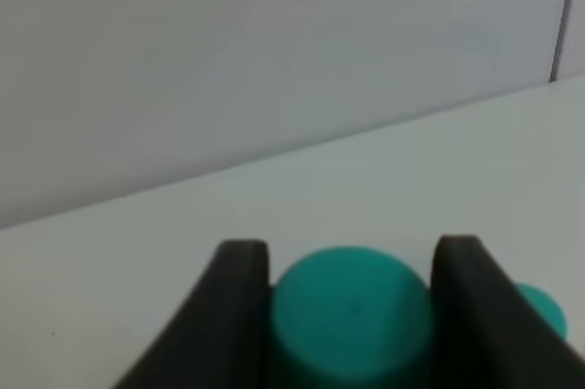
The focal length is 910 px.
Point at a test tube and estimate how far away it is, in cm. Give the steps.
Pixel: (349, 349)
Opposite edges: (271, 341), (432, 341)
Size in the image = 432 − 271 = 161 px
Physical size ≈ 1.8 cm
Depth = focal length × physical size ÷ size in the image = 910 × 1.8 ÷ 161 = 10.2 cm
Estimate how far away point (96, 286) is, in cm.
34.3
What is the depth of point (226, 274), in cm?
10.8
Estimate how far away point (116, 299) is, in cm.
33.8
